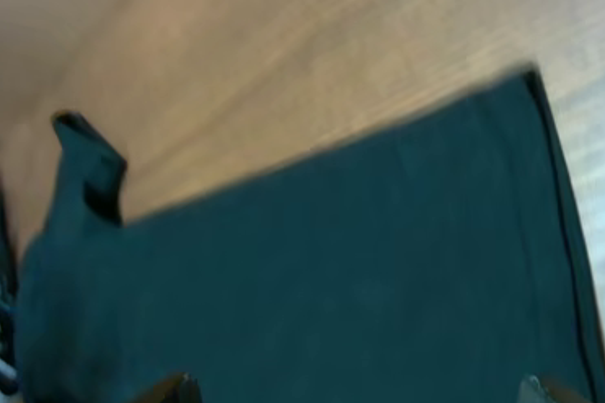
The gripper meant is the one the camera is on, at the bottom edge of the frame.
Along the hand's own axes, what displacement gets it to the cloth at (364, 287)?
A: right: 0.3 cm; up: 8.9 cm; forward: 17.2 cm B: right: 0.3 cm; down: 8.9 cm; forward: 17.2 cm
B
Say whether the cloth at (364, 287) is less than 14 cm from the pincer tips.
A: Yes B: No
B
